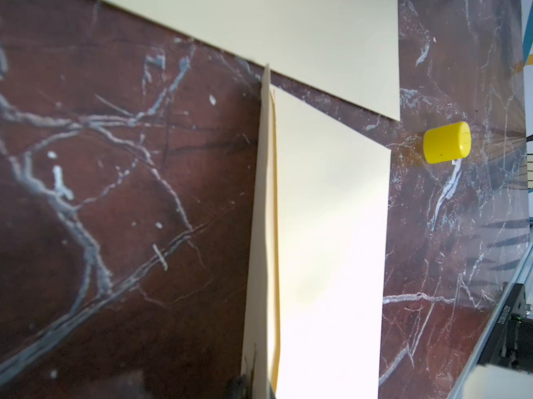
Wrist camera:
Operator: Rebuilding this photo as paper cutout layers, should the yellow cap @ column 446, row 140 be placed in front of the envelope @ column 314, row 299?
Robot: No
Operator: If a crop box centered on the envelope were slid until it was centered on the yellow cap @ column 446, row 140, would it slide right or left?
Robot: Right
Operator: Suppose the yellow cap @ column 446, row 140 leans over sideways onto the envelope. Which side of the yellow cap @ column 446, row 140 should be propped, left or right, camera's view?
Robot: Left
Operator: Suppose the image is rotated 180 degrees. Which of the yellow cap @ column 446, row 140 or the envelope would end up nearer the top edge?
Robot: The envelope
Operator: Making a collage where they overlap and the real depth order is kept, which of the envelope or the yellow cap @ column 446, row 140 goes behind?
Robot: The yellow cap
